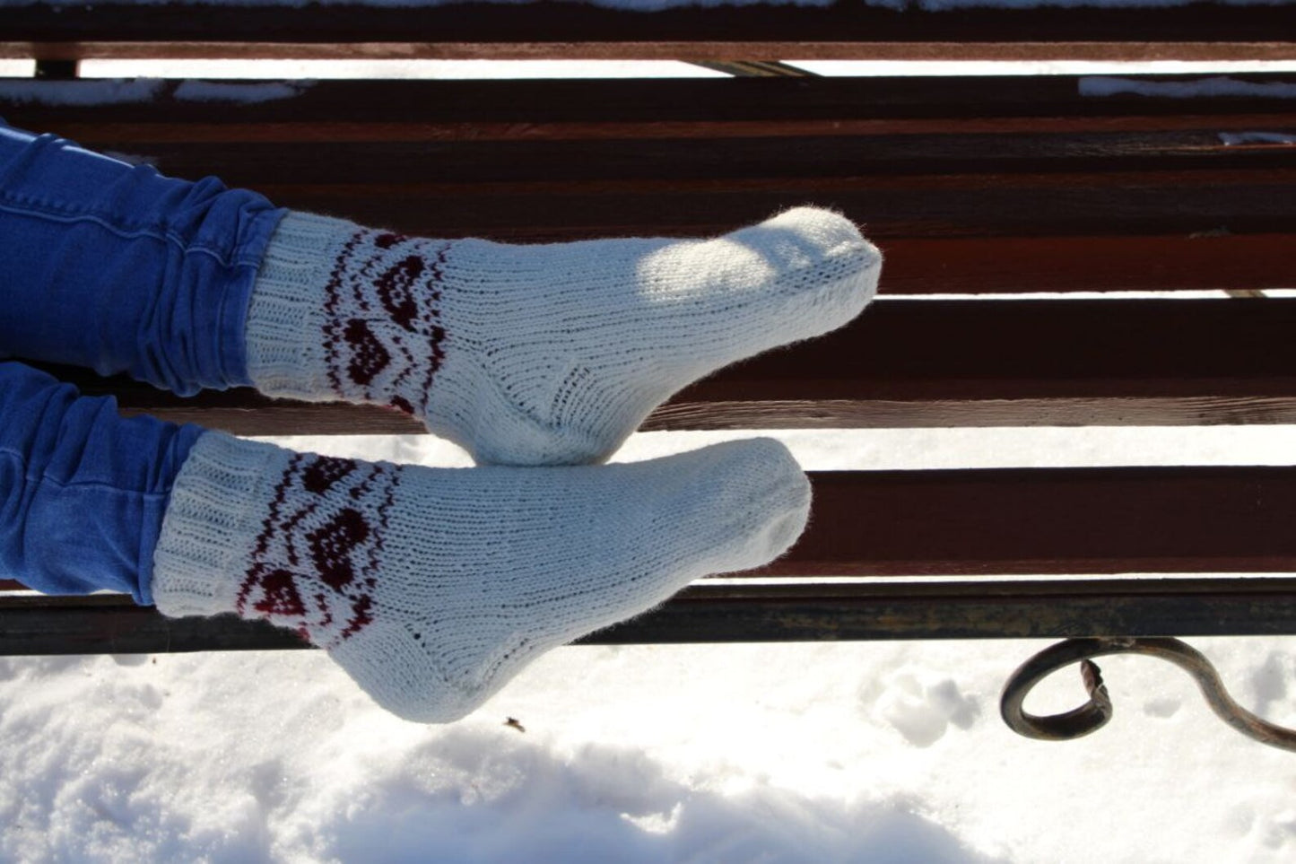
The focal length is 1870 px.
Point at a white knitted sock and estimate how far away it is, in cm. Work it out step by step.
Pixel: (457, 552)
Endpoints: (157, 572), (800, 531)
Apparent span = sqrt((800 - 157)**2 + (572 - 531)**2) = 644 px
Real span ~ 32.0 cm
Depth = focal length * real span / apparent span = 1870 * 32.0 / 644 = 92.9 cm
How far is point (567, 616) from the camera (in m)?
0.933
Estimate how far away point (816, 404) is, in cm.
96.7
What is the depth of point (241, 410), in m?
0.968
